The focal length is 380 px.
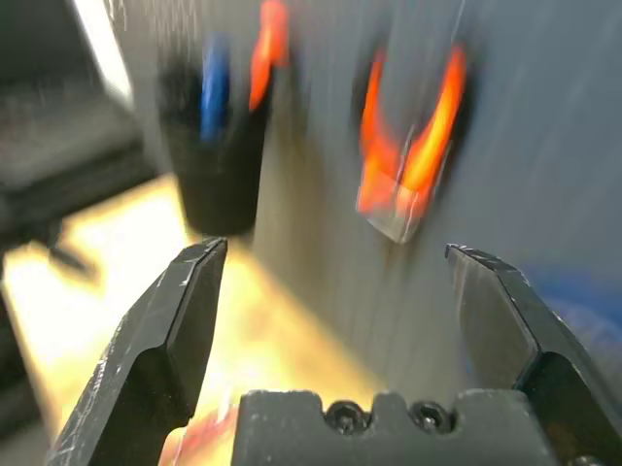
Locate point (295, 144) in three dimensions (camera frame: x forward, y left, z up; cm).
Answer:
(35.0, 0.7, 8.2)

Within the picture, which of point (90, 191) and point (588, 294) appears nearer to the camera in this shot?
point (588, 294)

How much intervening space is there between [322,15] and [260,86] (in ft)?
0.207

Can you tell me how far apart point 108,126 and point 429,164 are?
1000 mm

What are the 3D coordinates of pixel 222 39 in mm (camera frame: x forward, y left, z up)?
(363, 78, 186)

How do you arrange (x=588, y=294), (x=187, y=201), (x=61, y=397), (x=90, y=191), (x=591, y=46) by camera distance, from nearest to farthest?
(x=591, y=46) → (x=588, y=294) → (x=187, y=201) → (x=61, y=397) → (x=90, y=191)

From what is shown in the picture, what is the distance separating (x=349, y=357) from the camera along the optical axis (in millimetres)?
467

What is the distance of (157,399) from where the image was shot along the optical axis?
83 millimetres

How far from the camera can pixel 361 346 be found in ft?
1.437

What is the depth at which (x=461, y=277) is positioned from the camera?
0.115 metres

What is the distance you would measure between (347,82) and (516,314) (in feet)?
0.709

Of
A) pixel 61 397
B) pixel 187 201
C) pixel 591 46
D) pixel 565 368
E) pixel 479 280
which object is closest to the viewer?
pixel 565 368

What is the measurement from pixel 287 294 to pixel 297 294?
0.025m

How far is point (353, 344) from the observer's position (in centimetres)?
45.2

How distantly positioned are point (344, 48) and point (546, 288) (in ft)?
0.629

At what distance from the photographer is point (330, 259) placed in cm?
40.0

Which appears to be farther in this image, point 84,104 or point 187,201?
point 84,104

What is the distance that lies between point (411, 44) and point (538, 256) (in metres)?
0.136

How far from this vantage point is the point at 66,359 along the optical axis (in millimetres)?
465

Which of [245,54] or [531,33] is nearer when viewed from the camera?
[531,33]

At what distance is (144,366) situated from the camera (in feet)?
0.251

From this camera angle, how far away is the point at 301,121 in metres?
0.325

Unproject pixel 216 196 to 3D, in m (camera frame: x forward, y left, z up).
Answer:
(0.287, 0.066, 0.028)
